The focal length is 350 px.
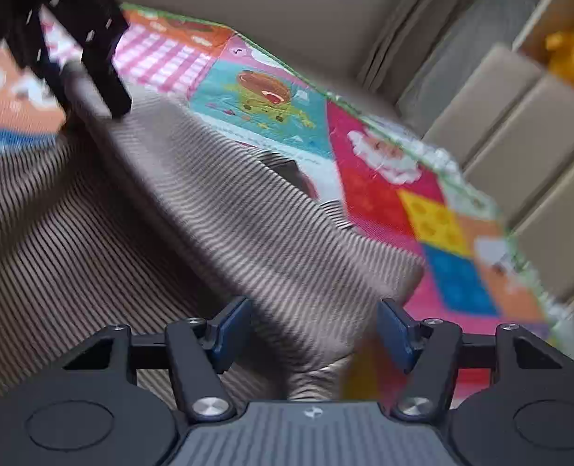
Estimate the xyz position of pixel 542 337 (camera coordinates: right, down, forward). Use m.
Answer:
(0.297, 0.127, 0.315)

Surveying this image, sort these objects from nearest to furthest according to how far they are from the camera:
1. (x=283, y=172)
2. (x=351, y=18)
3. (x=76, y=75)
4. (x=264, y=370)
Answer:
(x=264, y=370) → (x=76, y=75) → (x=283, y=172) → (x=351, y=18)

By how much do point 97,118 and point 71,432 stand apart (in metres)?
0.197

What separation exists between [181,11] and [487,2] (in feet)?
4.128

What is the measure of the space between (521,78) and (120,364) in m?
0.822

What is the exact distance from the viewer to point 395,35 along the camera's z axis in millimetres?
1256

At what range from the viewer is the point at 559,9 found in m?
0.549

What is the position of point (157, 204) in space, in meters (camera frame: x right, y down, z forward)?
(-0.071, -0.015, 0.182)

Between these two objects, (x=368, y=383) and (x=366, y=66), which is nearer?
(x=368, y=383)

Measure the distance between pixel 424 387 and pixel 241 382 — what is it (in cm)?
11.6

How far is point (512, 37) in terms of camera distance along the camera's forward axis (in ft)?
3.290

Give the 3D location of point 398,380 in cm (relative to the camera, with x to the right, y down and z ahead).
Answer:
(7.5, 10.2, 21.3)

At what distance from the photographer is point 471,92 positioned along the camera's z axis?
687mm

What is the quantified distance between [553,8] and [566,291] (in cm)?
72.1

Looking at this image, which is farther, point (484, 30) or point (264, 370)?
point (484, 30)

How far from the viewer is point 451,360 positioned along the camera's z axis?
0.071 metres

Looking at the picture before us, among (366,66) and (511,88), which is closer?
(511,88)

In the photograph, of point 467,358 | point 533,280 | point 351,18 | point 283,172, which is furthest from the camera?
point 351,18

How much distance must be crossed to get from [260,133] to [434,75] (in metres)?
1.197

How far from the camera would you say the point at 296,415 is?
0.056 m

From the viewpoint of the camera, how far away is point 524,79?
56.4 centimetres

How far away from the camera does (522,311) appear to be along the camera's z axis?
1.122ft

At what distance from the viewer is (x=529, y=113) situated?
551 mm
